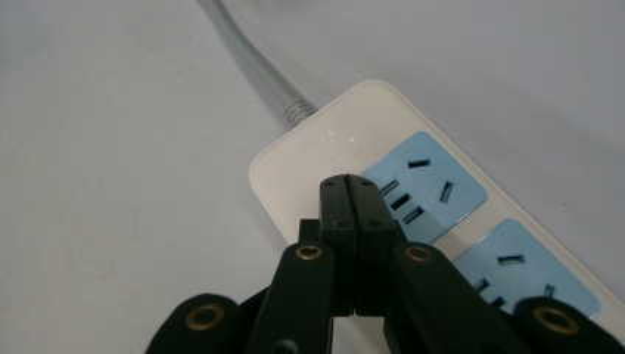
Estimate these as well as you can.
How far is point x=411, y=53 from where the picture was taken, in cm? Answer in JSON. Answer: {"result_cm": 16.6}
Which lies at a shorter distance from the camera: point x=500, y=139 or point x=437, y=188? Answer in JSON. Answer: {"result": "point x=437, y=188"}
Say which is nearer to the lens: point x=590, y=236 or point x=327, y=71. Answer in JSON. Answer: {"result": "point x=590, y=236"}
Distance of point x=263, y=129 from the lens, in cm? Answer in JSON. Answer: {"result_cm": 16.4}
